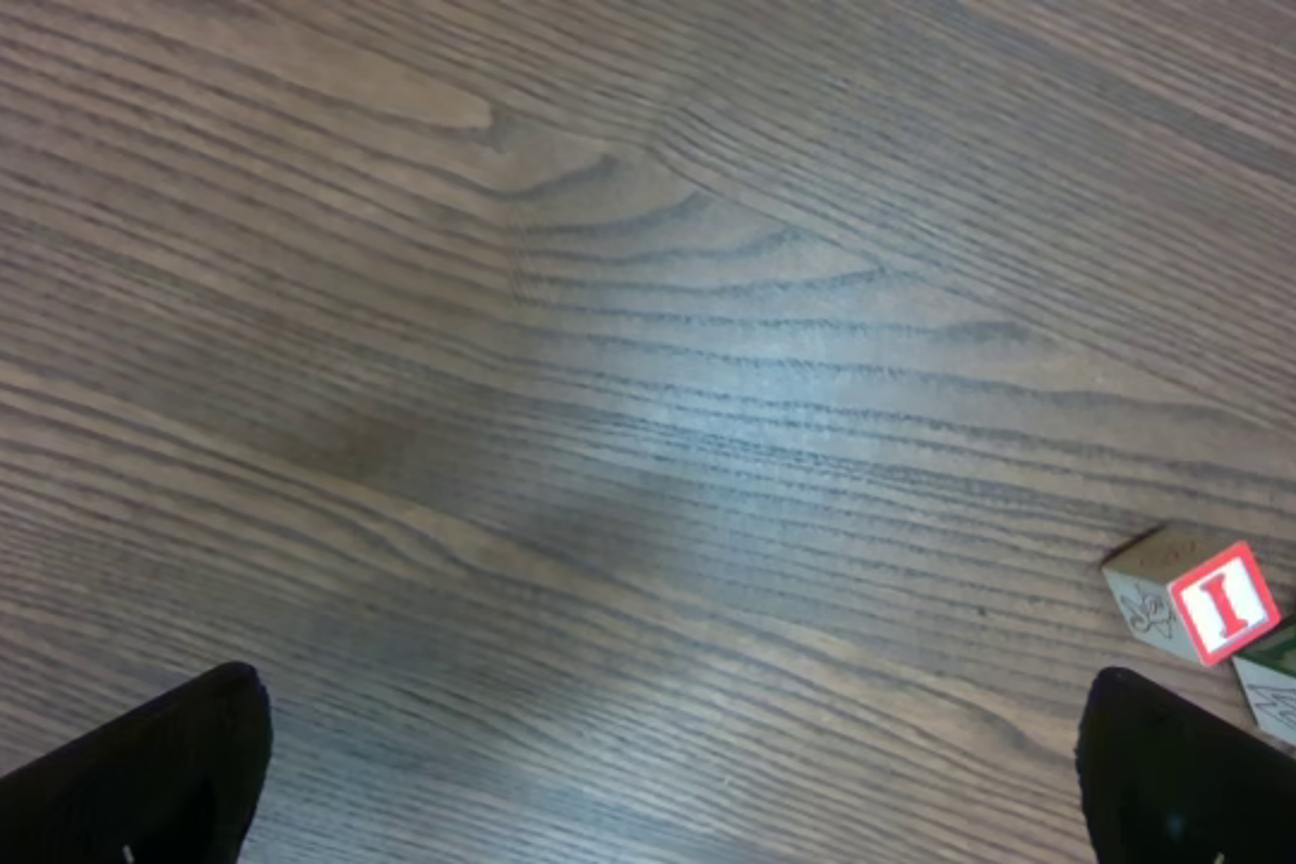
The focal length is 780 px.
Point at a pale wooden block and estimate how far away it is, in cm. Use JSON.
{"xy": [1184, 577], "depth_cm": 23.5}
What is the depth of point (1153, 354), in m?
0.266
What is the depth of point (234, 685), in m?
0.085
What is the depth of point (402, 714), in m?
0.238
